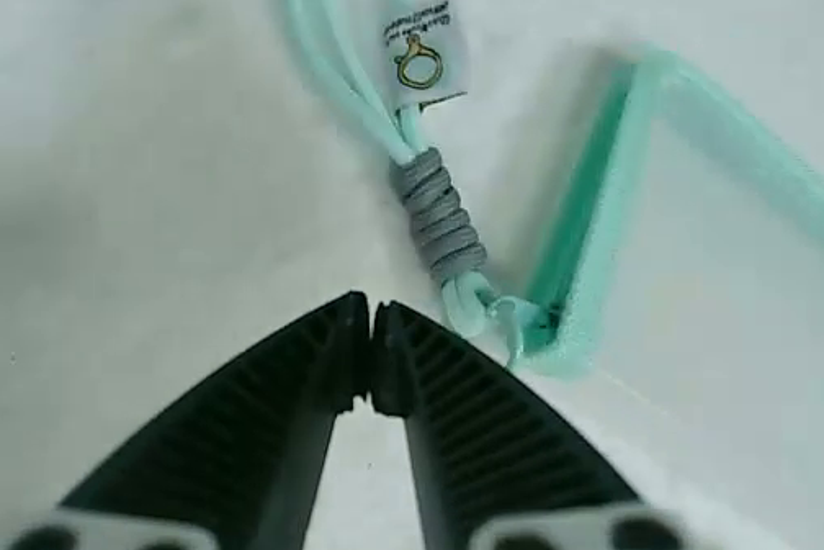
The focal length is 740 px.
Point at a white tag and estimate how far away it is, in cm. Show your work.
Pixel: (424, 40)
Opposite edges: (416, 5), (435, 100)
Size in the image = sqrt((435 - 416)^2 + (100 - 5)^2) = 97 px
True size: about 2.6 cm
Distance from the camera = focal length * true size / size in the image = 740 * 2.6 / 97 = 19.8 cm
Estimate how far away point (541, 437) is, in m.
0.10
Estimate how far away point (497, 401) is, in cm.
10.3
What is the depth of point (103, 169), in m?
0.18
